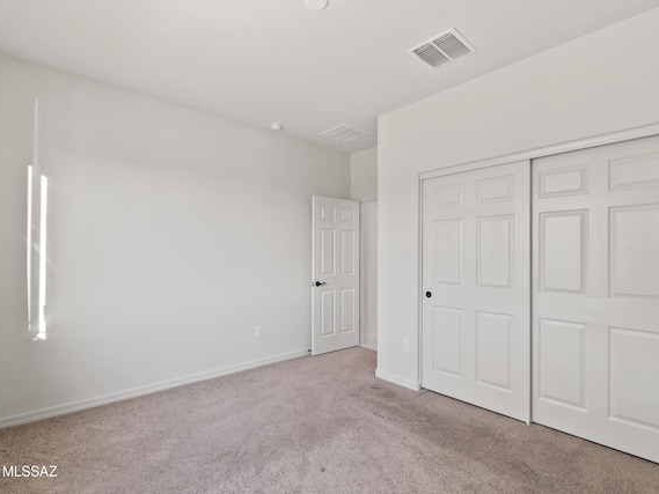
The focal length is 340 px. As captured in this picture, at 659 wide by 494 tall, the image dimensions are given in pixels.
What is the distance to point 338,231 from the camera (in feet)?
15.4

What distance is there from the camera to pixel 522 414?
104 inches

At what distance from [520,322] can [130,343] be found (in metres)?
3.39

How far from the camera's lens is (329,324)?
457cm

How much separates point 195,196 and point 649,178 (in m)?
3.69

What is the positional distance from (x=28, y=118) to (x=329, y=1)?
2501 mm

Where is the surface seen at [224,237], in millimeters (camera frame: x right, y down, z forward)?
(-1167, -101, 3734)

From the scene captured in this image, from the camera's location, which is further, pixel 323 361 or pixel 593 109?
pixel 323 361

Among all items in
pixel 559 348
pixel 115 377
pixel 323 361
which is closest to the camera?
pixel 559 348

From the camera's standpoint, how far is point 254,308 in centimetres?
397

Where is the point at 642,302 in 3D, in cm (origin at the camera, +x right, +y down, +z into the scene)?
(200, 36, 219)

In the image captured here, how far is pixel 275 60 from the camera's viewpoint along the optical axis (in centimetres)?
267

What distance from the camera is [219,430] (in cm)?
251

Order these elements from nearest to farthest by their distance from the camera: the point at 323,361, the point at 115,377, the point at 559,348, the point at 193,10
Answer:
the point at 193,10
the point at 559,348
the point at 115,377
the point at 323,361

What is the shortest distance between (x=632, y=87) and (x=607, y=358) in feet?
5.82

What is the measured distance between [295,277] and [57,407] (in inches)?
102

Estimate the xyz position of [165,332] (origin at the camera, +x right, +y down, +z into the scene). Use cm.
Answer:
(-162, 84, 332)

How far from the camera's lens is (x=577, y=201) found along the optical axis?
2438 millimetres

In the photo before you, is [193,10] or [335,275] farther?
[335,275]

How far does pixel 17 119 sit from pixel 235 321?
258 cm

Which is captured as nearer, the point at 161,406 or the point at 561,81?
the point at 561,81

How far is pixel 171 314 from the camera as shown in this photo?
11.0 feet

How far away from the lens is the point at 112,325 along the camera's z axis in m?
3.02
